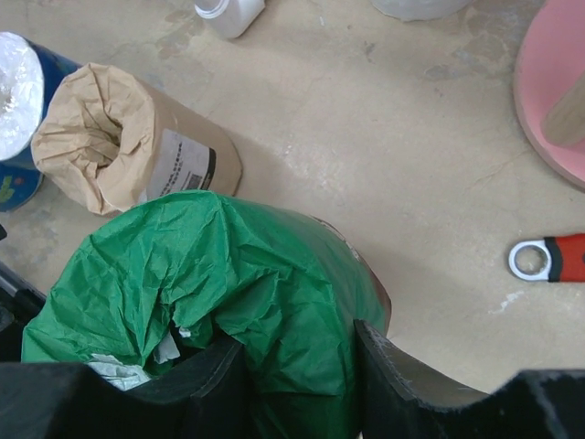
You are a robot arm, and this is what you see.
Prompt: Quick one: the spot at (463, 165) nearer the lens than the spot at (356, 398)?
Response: Nope.

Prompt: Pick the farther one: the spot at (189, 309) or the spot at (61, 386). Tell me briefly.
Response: the spot at (189, 309)

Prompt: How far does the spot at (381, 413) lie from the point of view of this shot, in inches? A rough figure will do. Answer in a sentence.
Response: That's 3in.

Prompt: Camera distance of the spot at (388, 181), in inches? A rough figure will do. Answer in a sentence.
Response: I'd estimate 13in.

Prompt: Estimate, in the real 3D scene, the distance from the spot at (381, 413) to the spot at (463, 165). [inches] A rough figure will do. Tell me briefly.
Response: 11in or so.

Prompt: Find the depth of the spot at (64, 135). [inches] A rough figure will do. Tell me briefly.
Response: Roughly 11in from the viewpoint.

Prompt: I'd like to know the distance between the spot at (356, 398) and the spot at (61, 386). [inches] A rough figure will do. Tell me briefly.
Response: approx 4in

